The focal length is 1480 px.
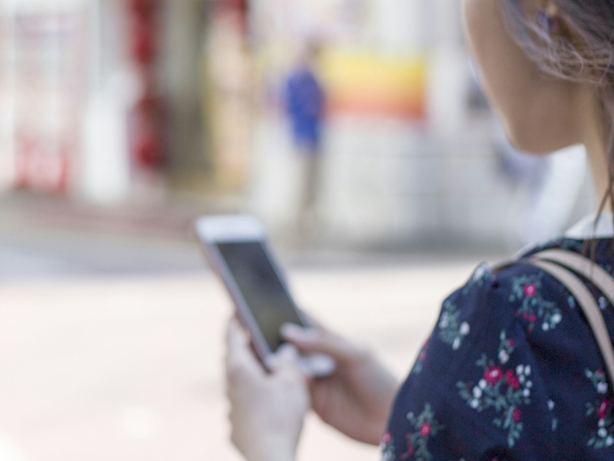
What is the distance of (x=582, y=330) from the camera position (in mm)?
1231

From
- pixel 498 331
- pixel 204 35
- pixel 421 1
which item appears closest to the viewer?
pixel 498 331

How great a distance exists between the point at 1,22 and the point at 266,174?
646 cm

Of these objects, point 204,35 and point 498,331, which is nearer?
point 498,331

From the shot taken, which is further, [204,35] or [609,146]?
[204,35]

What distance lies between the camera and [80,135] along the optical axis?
701 inches

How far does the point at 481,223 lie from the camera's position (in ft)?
42.9

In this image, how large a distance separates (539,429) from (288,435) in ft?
1.35

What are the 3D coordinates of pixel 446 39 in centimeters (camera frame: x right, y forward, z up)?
(124, 1332, 171)

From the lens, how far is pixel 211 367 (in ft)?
25.0

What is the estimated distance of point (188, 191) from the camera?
1735 centimetres

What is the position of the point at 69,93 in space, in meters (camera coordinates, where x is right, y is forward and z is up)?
(-2.92, 18.00, 1.68)

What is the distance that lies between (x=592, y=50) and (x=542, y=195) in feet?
20.8

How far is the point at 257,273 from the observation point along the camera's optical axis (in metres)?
1.84

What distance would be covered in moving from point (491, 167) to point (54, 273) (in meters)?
3.94

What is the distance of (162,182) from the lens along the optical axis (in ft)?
57.7

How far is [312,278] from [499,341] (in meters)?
10.1

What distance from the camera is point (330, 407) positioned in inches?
68.7

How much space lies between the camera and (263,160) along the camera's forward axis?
1447 centimetres

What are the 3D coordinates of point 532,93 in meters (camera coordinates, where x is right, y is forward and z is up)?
(0.21, 1.39, 0.13)

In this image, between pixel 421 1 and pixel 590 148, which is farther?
pixel 421 1

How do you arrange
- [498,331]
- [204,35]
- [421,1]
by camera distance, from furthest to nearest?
[204,35], [421,1], [498,331]

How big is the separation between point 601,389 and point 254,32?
48.8ft
